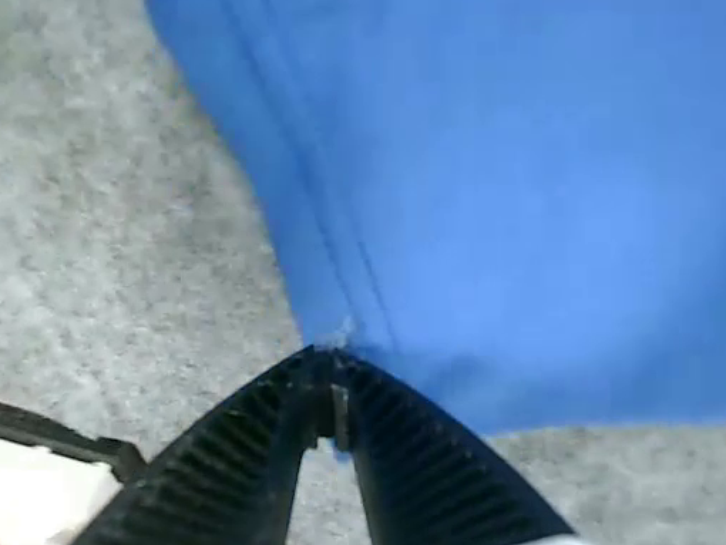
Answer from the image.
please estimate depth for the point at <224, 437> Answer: Roughly 0.103 meters.
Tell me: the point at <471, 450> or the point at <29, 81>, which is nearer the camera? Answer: The point at <471, 450>, I think.
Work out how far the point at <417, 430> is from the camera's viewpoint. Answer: 0.107 meters, roughly.
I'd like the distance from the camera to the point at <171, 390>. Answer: The camera is 0.170 meters from the point at <171, 390>.
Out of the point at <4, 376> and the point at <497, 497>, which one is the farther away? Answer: It's the point at <4, 376>.
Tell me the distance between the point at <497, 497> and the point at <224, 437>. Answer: About 0.043 meters apart.
